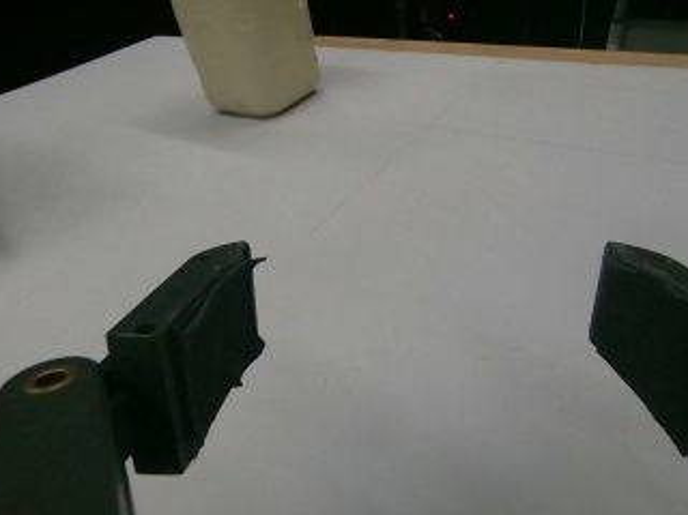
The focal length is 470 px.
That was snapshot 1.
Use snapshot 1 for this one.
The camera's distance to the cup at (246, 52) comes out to 347 millimetres.
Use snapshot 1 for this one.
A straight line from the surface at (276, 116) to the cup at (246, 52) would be 54 millimetres long.
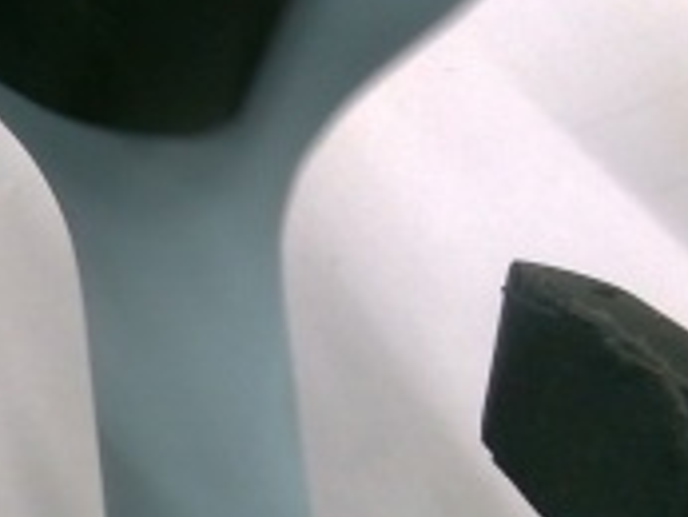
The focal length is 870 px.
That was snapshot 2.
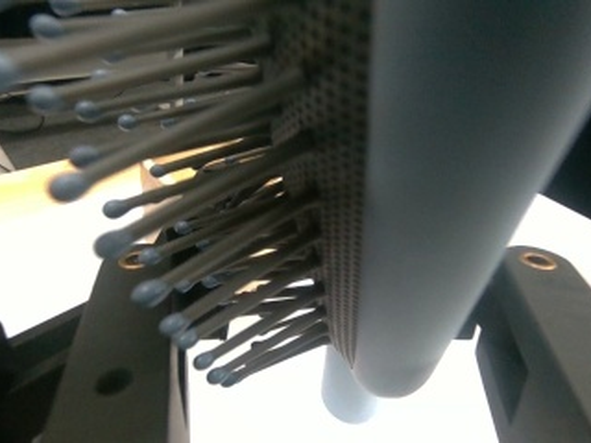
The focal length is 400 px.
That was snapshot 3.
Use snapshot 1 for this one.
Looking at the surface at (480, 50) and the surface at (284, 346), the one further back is the surface at (480, 50).
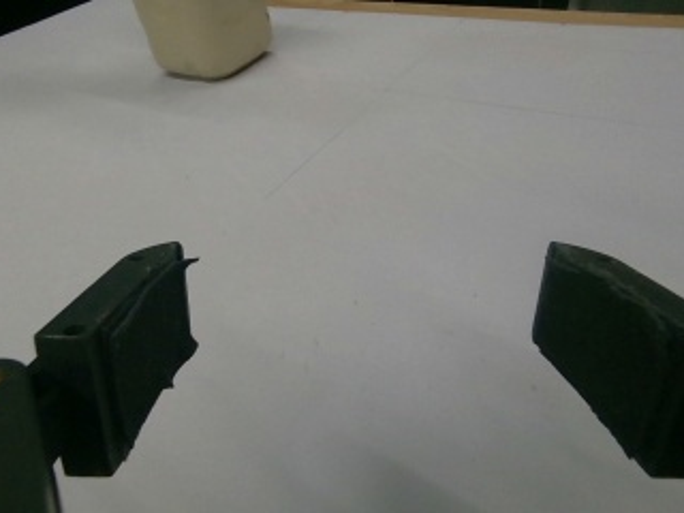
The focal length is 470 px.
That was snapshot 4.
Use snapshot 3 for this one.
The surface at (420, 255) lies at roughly 55 millimetres from the camera.
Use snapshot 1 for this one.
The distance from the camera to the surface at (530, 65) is 390 millimetres.
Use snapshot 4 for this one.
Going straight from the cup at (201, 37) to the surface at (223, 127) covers 82 millimetres.
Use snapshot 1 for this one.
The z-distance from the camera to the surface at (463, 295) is 197 millimetres.
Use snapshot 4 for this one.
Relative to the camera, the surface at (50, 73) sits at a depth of 412 millimetres.
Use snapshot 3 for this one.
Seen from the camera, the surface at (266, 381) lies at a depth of 270 millimetres.
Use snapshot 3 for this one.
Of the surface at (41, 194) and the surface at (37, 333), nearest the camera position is the surface at (37, 333).
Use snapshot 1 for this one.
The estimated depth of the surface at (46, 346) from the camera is 220 millimetres.
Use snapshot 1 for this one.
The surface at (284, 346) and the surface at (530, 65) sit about 337 millimetres from each other.
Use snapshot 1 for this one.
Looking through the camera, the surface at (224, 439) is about 166 millimetres away.
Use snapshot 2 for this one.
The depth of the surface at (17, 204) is 219 millimetres.
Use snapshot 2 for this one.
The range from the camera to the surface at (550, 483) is 103 millimetres.
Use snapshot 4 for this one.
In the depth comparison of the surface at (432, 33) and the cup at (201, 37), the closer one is the cup at (201, 37).
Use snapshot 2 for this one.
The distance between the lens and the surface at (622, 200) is 263 millimetres.
